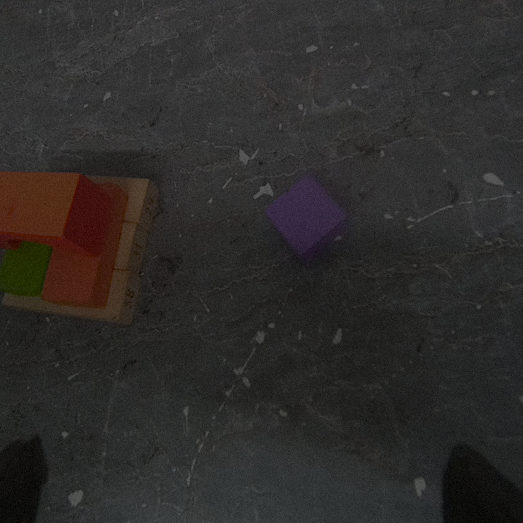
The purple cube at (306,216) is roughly 3.0 centimeters across.
